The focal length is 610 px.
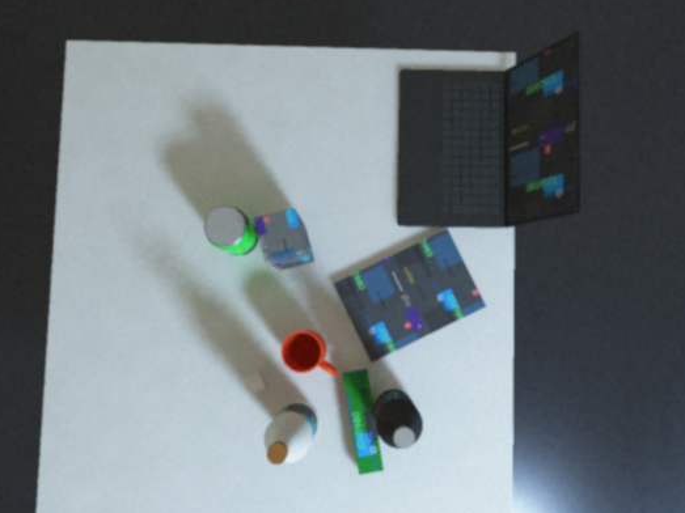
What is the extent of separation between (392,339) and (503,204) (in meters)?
0.341

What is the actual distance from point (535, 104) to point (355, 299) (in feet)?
1.618

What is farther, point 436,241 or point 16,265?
point 16,265

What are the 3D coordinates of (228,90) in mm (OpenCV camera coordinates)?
(-226, -330, 1239)

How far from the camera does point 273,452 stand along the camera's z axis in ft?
2.837

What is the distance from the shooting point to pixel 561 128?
1.057m

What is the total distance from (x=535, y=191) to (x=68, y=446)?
0.999m

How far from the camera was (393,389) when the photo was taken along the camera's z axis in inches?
45.55

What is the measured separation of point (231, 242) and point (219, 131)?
27.7cm

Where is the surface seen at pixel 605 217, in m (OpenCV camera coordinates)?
(0.817, -0.120, 1.866)

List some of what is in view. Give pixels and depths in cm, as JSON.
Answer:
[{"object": "bottle", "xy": [397, 419], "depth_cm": 92.9}, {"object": "box", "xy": [284, 240], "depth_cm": 101.0}, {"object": "laptop", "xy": [493, 143], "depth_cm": 119.5}]

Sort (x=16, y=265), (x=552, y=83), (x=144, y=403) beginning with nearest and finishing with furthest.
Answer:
(x=552, y=83) → (x=144, y=403) → (x=16, y=265)

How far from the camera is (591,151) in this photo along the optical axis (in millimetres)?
1890

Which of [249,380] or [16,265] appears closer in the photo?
[249,380]

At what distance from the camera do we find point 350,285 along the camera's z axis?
3.847ft

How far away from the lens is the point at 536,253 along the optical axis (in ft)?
6.109

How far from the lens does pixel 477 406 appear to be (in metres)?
1.153

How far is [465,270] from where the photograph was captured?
1167 mm
